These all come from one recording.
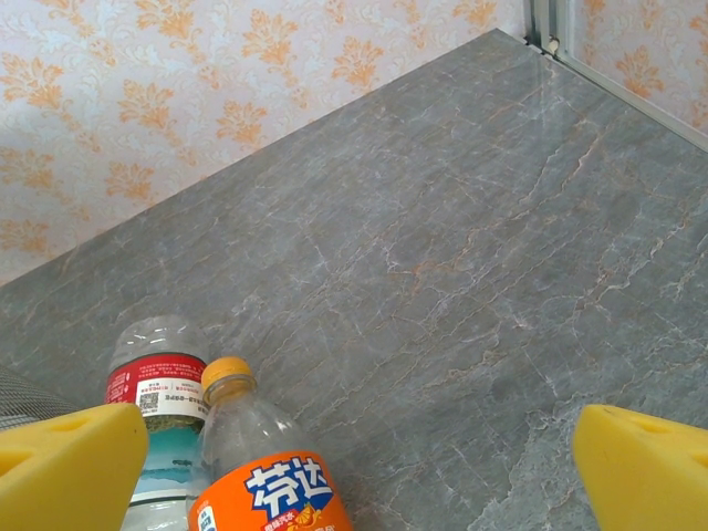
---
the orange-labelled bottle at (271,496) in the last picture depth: 0.186 m.
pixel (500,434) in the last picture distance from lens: 0.229 m.
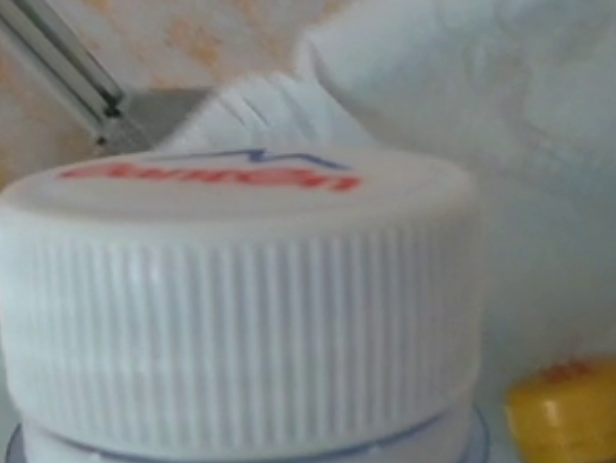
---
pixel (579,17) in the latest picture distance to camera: 0.126 m.
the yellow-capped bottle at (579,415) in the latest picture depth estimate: 0.178 m.
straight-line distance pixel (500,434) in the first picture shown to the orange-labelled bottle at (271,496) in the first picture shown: 0.122 m.
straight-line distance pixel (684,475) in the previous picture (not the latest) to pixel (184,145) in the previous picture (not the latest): 0.500 m.
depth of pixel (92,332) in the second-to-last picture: 0.402 m.
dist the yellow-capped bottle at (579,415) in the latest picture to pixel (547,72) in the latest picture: 0.083 m.
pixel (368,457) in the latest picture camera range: 0.073 m.
